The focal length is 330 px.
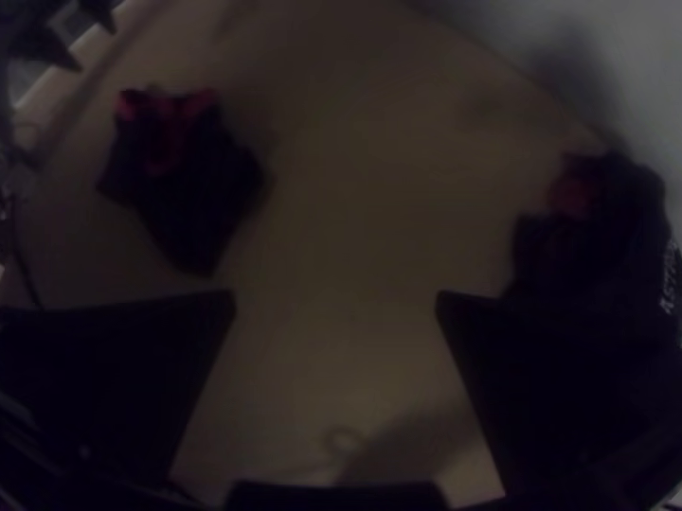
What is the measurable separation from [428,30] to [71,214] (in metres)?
0.62

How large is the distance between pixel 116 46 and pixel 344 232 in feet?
1.93

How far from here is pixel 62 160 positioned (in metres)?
0.37

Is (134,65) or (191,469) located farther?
(134,65)

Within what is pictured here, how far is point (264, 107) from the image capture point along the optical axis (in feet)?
1.25

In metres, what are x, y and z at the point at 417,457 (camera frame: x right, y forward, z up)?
(0.080, 0.293, -0.219)

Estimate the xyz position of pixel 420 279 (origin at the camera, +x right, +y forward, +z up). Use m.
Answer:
(0.083, 0.336, -0.026)

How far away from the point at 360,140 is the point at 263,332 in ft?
0.80

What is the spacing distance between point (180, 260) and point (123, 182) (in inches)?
5.90

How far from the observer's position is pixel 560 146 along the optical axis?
374 mm

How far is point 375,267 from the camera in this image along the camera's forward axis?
339mm

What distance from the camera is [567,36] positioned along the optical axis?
357mm

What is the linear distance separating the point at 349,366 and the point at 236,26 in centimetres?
53.1

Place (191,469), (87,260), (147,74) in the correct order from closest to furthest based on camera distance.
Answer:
(191,469) → (87,260) → (147,74)

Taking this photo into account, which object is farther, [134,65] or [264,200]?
[134,65]

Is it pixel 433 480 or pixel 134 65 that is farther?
pixel 134 65

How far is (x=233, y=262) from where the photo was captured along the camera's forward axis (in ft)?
1.11

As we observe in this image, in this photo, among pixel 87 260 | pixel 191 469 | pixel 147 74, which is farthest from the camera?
pixel 147 74

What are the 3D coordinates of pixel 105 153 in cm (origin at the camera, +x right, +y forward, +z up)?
(-34.8, 36.9, 13.8)

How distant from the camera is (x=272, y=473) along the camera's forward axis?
0.944 ft

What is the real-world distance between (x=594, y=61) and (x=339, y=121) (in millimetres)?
474

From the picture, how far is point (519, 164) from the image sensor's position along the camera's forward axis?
1.202 ft

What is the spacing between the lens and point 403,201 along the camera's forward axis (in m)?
0.35
